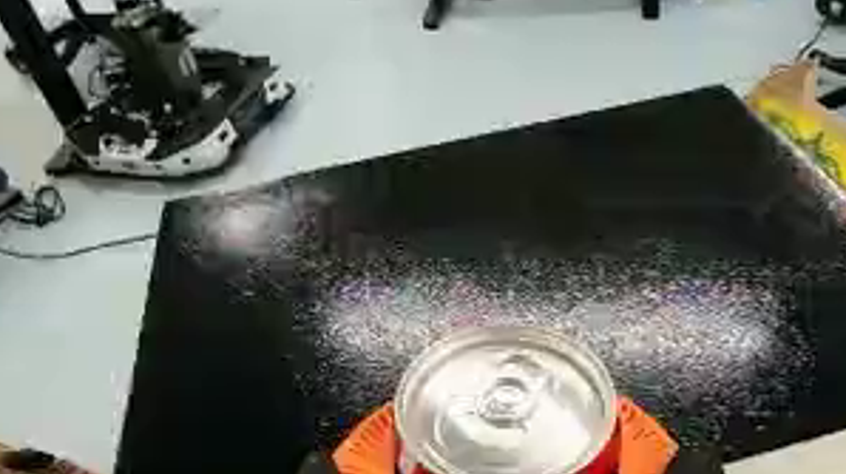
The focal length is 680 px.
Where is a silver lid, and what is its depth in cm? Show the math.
Position in the image: (503, 410)
Edges: (396, 411), (614, 411)
Apparent size = 614 - 396 = 218 px
Actual size: about 5.5 cm
Distance from the camera = focal length * actual size / apparent size = 680 * 5.5 / 218 = 17.2 cm
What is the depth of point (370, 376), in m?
0.38
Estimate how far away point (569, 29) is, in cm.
264.9
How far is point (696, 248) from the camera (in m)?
0.43
